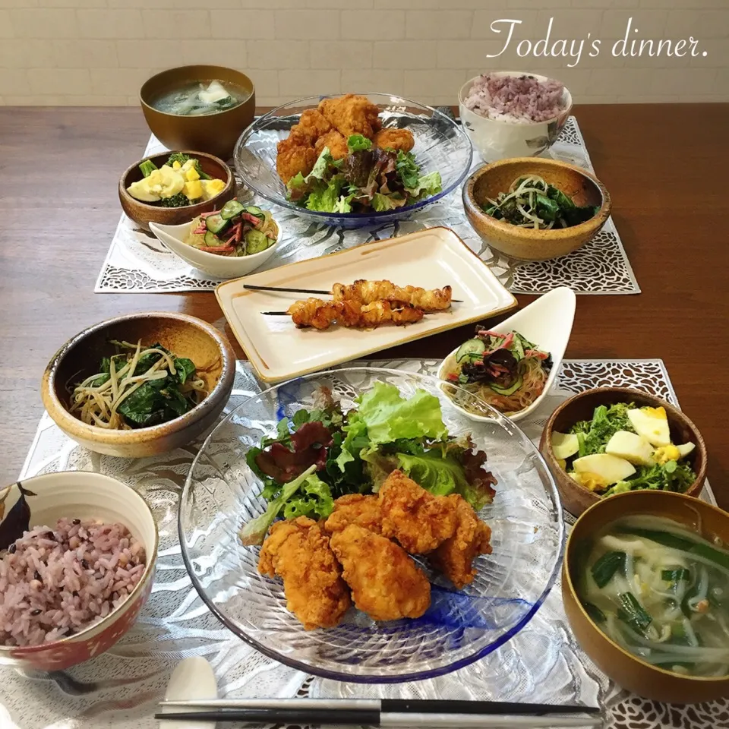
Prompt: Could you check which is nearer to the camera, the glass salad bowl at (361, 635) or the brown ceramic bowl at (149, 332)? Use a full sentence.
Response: In the depth comparison of the glass salad bowl at (361, 635) and the brown ceramic bowl at (149, 332), the closer one is the glass salad bowl.

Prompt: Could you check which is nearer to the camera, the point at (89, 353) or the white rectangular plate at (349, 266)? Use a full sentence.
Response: In the depth comparison of the point at (89, 353) and the white rectangular plate at (349, 266), the closer one is the point at (89, 353).

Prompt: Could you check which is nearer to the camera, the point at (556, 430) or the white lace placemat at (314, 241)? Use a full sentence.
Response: In the depth comparison of the point at (556, 430) and the white lace placemat at (314, 241), the closer one is the point at (556, 430).

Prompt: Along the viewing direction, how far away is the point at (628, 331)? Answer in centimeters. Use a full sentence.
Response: Measured from the camera, the point at (628, 331) is 79.9 centimeters away.

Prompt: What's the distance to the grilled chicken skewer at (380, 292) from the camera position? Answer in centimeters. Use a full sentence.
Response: The camera is separated from the grilled chicken skewer at (380, 292) by 80.7 centimeters.

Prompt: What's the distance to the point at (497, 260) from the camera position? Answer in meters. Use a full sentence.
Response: The camera sees the point at (497, 260) at a depth of 0.872 meters.

